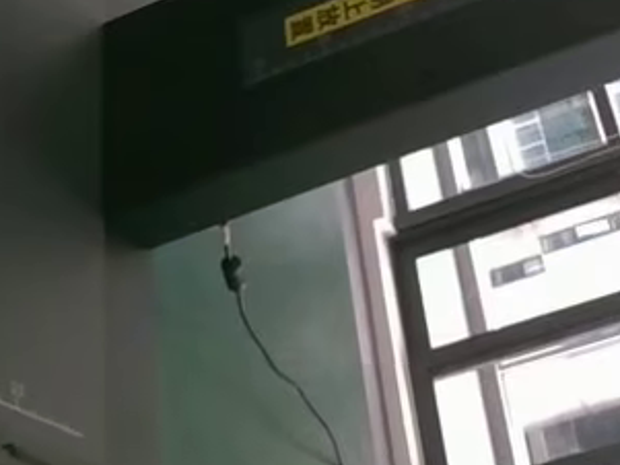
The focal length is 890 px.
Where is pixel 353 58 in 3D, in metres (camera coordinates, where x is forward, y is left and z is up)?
(0.503, -0.026, 0.094)

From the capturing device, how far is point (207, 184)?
0.52 m

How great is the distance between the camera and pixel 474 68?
0.46 meters

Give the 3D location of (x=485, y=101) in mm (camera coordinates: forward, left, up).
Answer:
(467, -92, 69)

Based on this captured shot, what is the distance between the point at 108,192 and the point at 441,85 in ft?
0.66

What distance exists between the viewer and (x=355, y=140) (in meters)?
0.49

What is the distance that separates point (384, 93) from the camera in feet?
1.58

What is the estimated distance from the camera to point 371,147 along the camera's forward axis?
490 millimetres

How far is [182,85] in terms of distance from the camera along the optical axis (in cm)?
55.7

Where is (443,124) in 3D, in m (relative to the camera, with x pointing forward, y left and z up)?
(0.478, -0.072, 0.057)

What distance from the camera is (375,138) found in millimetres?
487

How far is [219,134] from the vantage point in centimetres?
52.5

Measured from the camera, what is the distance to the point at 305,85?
1.675ft
